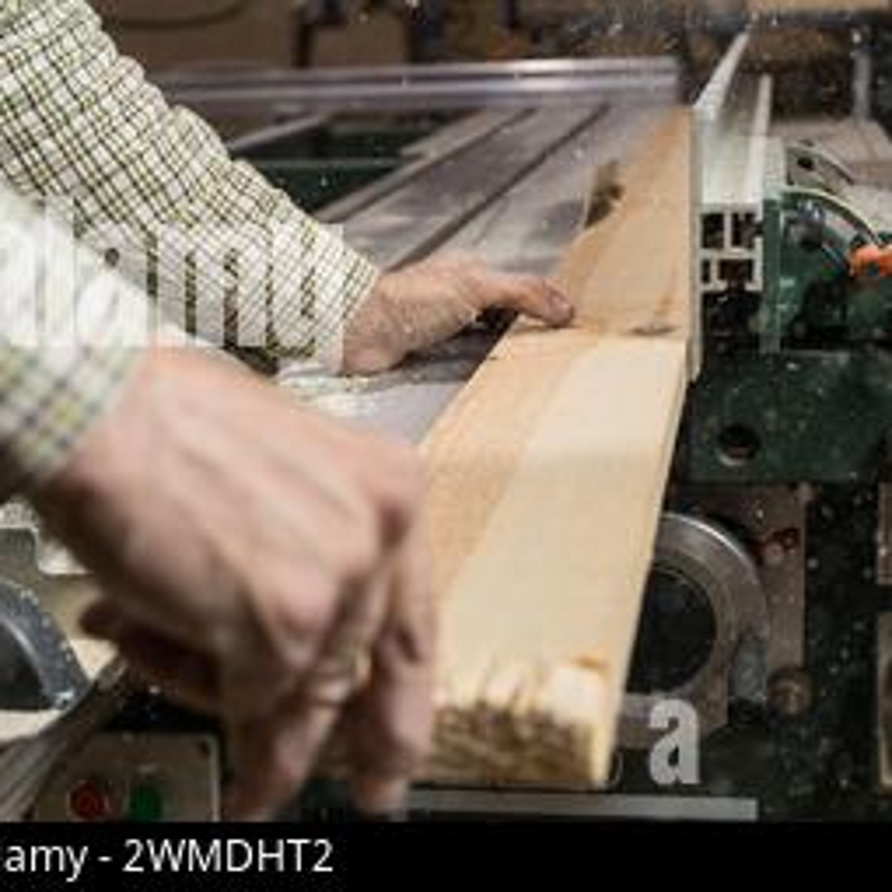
From this vantage point, how far off is the wooden plank at (561, 491)?
=> approximately 2.25 m
